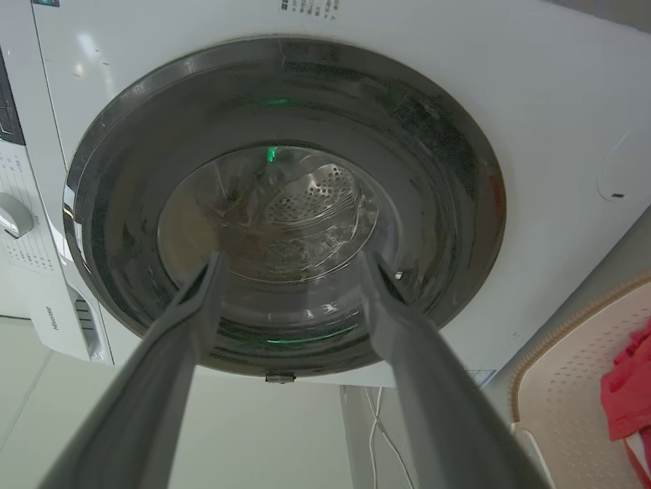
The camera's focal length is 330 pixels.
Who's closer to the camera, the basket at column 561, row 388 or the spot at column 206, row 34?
The spot at column 206, row 34
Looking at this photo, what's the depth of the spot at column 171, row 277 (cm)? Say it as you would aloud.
Forty-two centimetres
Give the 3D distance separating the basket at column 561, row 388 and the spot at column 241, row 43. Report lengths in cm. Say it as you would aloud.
Fifty-eight centimetres
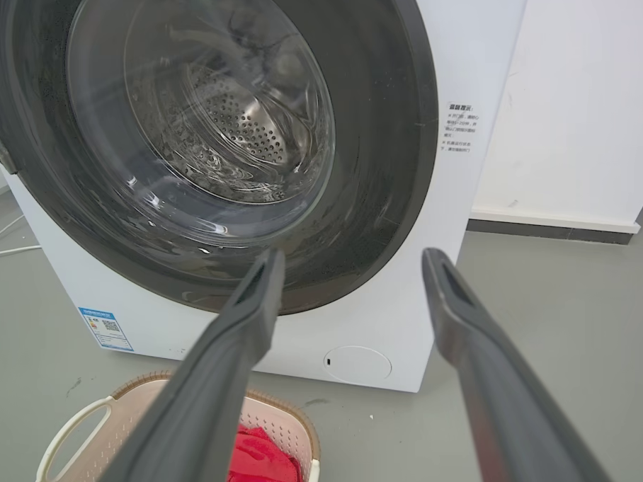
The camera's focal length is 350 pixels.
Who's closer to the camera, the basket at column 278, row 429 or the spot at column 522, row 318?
The basket at column 278, row 429
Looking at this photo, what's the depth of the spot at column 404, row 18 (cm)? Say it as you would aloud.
Twenty-five centimetres
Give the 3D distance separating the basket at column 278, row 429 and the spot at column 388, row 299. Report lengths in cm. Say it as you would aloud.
Twenty-four centimetres
